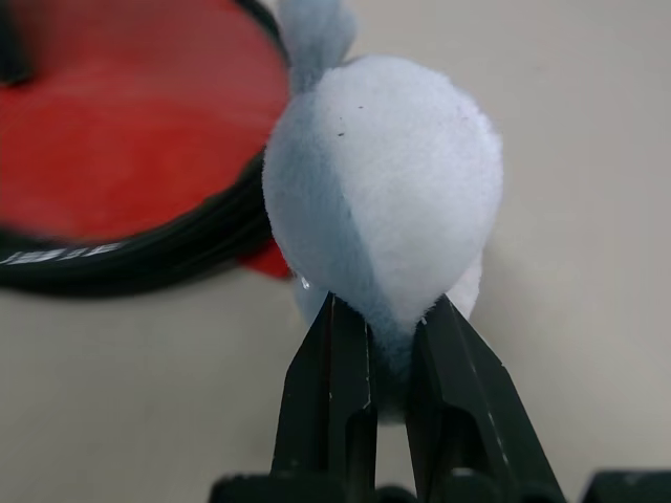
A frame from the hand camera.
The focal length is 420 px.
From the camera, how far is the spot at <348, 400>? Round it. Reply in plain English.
Roughly 6 centimeters from the viewpoint.
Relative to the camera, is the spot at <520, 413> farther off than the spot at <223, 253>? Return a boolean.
false
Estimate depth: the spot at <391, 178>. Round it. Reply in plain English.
The spot at <391, 178> sits about 7 centimeters away.
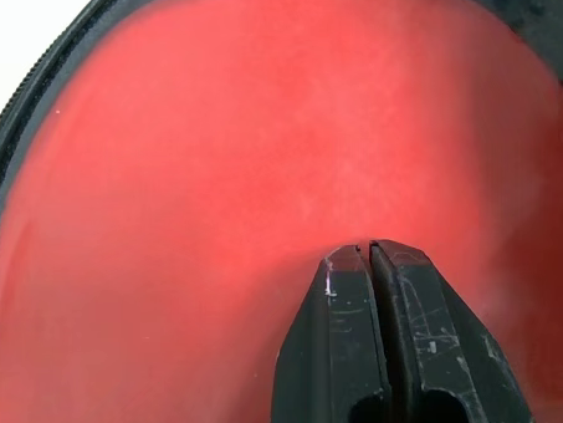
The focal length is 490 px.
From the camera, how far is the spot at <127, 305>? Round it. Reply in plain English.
Roughly 10 centimeters from the viewpoint.
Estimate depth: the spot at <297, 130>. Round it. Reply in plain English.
The spot at <297, 130> sits about 12 centimeters away.
